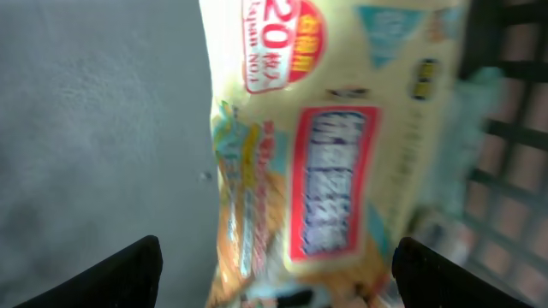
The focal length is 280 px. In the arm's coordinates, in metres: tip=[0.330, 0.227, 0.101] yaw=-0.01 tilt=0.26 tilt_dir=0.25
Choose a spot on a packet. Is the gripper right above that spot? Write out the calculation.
Packet: at (334, 69)
Spot straight below the gripper: (252, 193)
Gap right in the image: about 0.035 m
Gap up in the image: about 0.056 m
Image right, in the arm's axes = (cos(yaw), sin(yaw)) = (cos(-0.01), sin(-0.01)) = (1.000, -0.010)
Image up, in the arm's axes = (-sin(yaw), cos(yaw)) = (0.010, 1.000)
Move = gap right * image right + gap up * image up = 0.035 * (1.000, -0.010) + 0.056 * (0.010, 1.000) = (0.036, 0.056) m
Goal = tip + move = (0.330, 0.227) + (0.036, 0.056) = (0.366, 0.283) m
Length of the move = sqrt(0.036^2 + 0.056^2) = 0.067 m
Lined up (within 0.02 m)? 0.067 >= 0.02, so no
